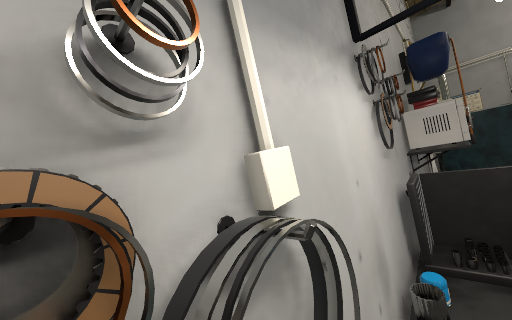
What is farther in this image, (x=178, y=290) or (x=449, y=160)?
(x=449, y=160)

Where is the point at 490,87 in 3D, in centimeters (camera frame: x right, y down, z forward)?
(520.1, -160.8, 456.6)

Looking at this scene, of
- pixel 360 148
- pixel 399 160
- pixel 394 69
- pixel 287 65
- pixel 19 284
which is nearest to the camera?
pixel 19 284

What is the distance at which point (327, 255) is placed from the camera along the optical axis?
27.9 centimetres

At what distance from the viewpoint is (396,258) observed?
778 millimetres

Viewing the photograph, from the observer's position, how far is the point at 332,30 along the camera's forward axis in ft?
2.140

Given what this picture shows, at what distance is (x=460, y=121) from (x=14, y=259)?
180.3cm

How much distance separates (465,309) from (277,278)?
33.19 inches

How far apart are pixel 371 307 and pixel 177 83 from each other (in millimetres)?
679

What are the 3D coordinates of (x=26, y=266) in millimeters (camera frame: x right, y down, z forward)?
(-148, 68, 132)

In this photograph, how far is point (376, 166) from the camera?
30.59 inches

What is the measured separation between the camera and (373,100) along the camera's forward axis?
898 mm

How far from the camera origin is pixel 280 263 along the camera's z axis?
0.307 meters

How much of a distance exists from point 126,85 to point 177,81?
0.077 metres

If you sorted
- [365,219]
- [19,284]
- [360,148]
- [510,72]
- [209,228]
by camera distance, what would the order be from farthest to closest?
[510,72] → [360,148] → [365,219] → [209,228] → [19,284]

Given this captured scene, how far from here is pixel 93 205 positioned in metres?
0.126

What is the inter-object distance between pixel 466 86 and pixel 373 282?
21.564ft

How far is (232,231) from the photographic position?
21.1 cm

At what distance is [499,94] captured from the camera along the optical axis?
4498 mm

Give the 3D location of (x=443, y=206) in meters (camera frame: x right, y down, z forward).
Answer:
(0.891, 0.221, 0.978)

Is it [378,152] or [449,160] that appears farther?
[449,160]

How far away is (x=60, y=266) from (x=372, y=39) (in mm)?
1444
